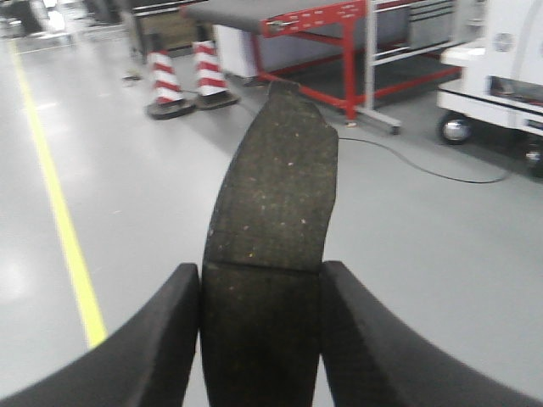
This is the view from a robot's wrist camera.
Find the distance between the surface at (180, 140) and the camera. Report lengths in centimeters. Approximately 291.7 centimeters.
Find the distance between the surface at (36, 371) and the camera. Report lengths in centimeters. Approximately 134.0 centimeters.
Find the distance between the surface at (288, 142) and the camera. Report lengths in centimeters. Approximately 14.4 centimeters.
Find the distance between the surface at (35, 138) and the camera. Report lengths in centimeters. Approximately 320.2 centimeters.
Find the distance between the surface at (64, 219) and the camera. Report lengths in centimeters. Approximately 213.4 centimeters.
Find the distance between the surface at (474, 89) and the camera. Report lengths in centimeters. Approximately 220.9 centimeters.
